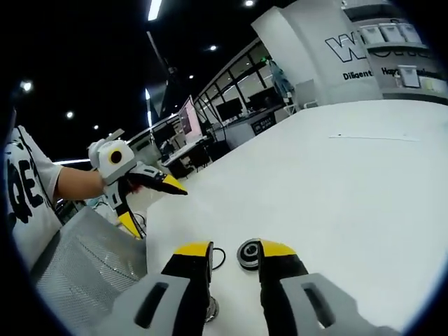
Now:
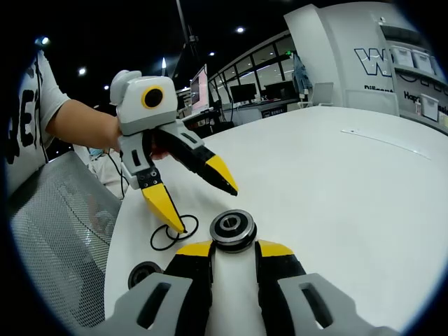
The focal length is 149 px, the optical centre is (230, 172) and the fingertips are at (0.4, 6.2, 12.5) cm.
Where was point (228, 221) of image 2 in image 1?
[249, 249]
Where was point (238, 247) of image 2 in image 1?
[257, 266]
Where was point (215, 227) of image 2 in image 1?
[240, 255]
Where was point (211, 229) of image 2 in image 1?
[237, 257]
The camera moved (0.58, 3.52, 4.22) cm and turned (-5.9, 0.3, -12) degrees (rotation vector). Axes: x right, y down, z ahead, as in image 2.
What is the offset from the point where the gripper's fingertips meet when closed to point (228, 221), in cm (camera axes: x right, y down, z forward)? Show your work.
Same point in image 1: (249, 249)
Lens distortion: too large to triangulate
Estimated depth: about 13.4 cm
Right of the camera: about -0.2 cm
Down from the camera: about 4.6 cm
Offset = (right, down, depth) - fingertips = (-0.2, 4.6, 13.4) - (0.4, 6.2, 12.5) = (-0.6, -1.6, 0.9) cm
Would closing now pinch that exact spot? maybe
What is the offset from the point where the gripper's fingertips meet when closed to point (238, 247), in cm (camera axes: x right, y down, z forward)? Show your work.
Same point in image 1: (257, 266)
Lens distortion: too large to triangulate
Estimated depth: about 11.5 cm
Right of the camera: about 0.6 cm
Down from the camera: about 6.4 cm
Offset = (right, down, depth) - fingertips = (0.6, 6.4, 11.5) - (0.4, 6.2, 12.5) = (0.2, 0.2, -1.0) cm
Would closing now pinch that exact spot? yes
